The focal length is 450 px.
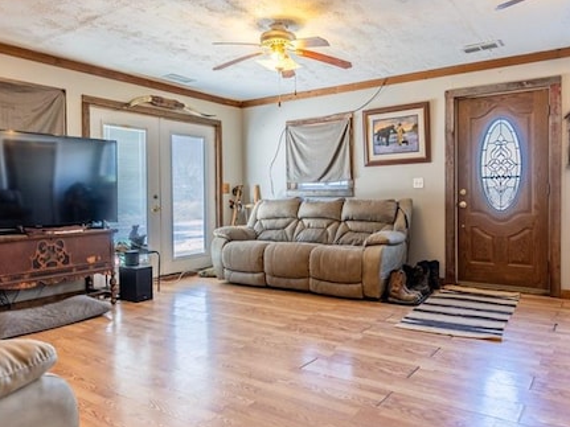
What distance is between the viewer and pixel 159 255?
553 centimetres

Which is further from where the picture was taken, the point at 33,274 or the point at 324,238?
the point at 324,238

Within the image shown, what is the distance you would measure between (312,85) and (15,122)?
10.2 ft

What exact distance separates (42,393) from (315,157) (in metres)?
4.93

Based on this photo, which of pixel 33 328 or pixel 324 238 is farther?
pixel 324 238

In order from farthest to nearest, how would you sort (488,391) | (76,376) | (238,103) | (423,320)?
(238,103), (423,320), (76,376), (488,391)

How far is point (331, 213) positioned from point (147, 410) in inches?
133

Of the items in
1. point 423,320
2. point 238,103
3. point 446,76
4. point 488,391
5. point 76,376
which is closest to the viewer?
point 488,391

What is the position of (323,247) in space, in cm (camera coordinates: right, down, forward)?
(41, 35, 457)

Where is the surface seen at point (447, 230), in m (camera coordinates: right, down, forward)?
(1.80, 0.19, 4.75)

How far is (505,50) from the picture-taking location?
13.5 ft

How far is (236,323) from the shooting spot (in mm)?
3673

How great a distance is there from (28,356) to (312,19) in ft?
10.2

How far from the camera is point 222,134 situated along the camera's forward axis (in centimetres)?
641

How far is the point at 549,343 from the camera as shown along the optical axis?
2.84m

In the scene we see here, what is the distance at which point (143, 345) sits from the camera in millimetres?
3212

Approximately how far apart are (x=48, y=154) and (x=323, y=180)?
299 centimetres

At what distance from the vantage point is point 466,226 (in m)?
4.67

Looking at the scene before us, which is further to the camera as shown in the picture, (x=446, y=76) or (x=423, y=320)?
(x=446, y=76)

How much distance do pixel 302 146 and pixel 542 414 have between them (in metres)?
4.52

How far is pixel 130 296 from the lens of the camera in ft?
15.0

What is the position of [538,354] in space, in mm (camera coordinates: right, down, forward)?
(1616, 901, 2644)

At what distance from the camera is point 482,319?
342cm
